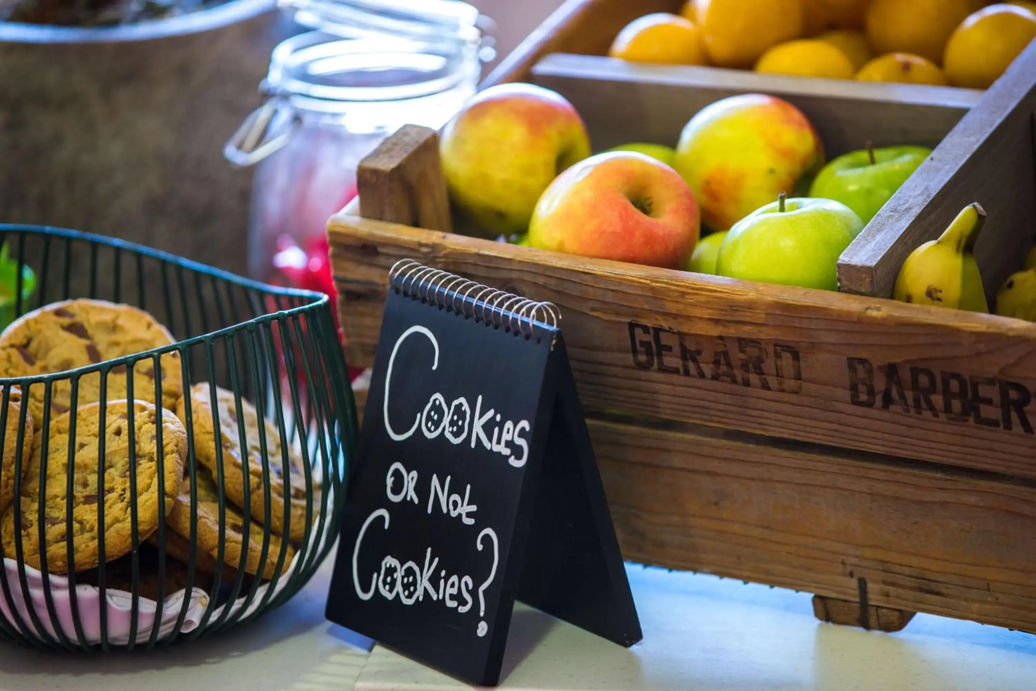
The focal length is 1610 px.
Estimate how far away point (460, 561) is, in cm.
66.7
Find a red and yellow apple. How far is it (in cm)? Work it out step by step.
Pixel: (617, 211)
Opposite edges: (537, 207), (698, 216)
Size in the image = sqrt((698 - 537)^2 + (216 - 207)^2) = 161 px
Real size: about 7.1 cm
Depth = focal length * real size / size in the image = 1610 * 7.1 / 161 = 71.0 cm
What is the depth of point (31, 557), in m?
0.654
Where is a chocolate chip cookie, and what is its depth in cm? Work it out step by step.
Pixel: (252, 455)
Opposite edges: (192, 386), (304, 531)
Size in the image = sqrt((304 - 192)^2 + (531 - 386)^2) = 183 px
Real size: about 8.0 cm
Depth = focal length * real size / size in the image = 1610 * 8.0 / 183 = 70.4 cm
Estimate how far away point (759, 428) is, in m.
0.669
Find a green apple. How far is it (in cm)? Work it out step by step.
Pixel: (789, 243)
Opposite edges: (716, 259), (862, 227)
Size in the image = sqrt((862 - 716)^2 + (259 - 227)^2) = 149 px
Real size: about 6.2 cm
Depth = focal length * real size / size in the image = 1610 * 6.2 / 149 = 67.0 cm
